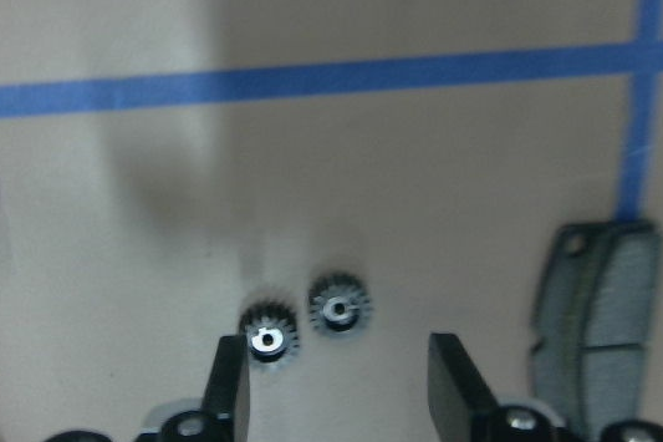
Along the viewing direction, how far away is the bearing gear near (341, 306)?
22 centimetres
